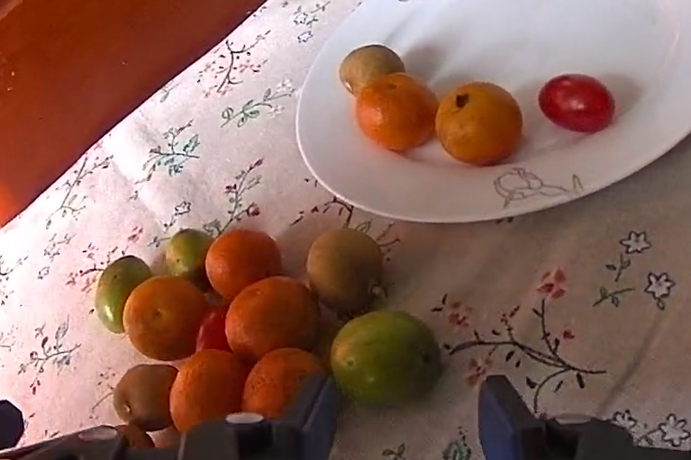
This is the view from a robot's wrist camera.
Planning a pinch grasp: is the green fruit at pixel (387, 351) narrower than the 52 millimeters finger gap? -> yes
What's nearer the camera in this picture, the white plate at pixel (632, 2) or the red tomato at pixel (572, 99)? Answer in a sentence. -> Of the white plate at pixel (632, 2) and the red tomato at pixel (572, 99), the camera is closer to the red tomato.
